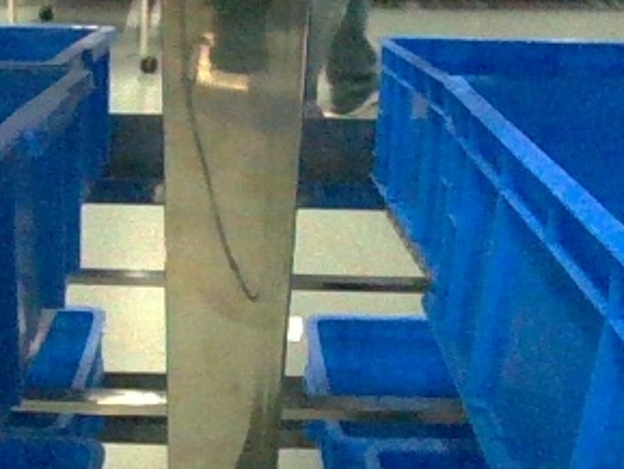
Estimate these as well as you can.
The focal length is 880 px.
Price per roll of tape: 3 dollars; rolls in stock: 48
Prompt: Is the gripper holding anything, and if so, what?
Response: No gripper fingers can be clearly made out, and nothing appears to be held.

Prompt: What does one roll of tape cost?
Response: One roll of tape costs 3 dollars.

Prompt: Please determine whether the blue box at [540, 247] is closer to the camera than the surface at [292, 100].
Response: No.

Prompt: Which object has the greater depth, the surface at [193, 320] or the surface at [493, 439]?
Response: The surface at [493, 439], it's more distant.

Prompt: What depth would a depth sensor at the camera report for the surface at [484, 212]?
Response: Close to 52.0 centimetres.

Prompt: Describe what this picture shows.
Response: Several blue plastic crates sit on either side of a shiny upright metal piece, with metal bars and more blue bins visible lower down.

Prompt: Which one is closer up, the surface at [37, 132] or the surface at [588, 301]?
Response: The surface at [588, 301] is nearer the lens.

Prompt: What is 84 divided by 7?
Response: 84 divided by 7 is 12.

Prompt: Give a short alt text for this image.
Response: Blue plastic crates around a metal post

